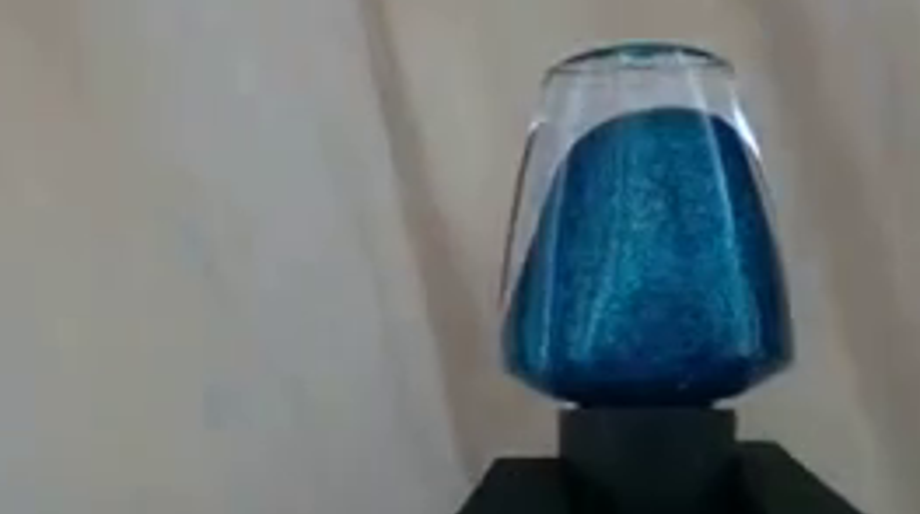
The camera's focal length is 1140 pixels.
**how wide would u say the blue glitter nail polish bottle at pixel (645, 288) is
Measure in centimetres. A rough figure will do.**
Around 2 cm across.

